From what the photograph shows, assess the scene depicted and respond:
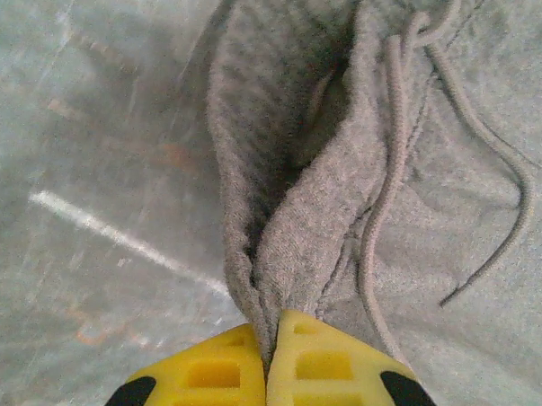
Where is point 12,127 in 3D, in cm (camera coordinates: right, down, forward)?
(-9.7, -2.9, 13.0)

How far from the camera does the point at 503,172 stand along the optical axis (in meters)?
0.203

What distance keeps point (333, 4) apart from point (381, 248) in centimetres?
12.3

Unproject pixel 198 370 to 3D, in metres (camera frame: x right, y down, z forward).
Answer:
(-0.015, 0.034, 0.070)

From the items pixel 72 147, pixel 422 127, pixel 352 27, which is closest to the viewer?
pixel 72 147

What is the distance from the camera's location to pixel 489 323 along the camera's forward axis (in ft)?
0.772

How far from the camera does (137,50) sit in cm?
13.5

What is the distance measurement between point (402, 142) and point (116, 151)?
5.05 inches

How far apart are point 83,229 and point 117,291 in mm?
36

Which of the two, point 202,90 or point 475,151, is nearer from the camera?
point 202,90

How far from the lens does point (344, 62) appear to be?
164mm

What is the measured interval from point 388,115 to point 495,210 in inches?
4.02

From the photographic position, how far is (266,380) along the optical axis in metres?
0.063

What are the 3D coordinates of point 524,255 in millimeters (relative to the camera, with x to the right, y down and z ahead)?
(162, 34, 227)

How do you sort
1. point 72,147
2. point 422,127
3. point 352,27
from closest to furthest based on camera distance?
point 72,147 < point 352,27 < point 422,127

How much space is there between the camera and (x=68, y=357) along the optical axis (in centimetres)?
17.3

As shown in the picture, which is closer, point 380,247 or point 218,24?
point 218,24

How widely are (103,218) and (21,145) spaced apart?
0.042 metres

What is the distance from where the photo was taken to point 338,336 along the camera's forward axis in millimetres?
78

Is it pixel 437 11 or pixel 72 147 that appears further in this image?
pixel 437 11

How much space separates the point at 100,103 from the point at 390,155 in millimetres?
130

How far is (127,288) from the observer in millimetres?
171

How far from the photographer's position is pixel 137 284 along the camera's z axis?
0.563 feet
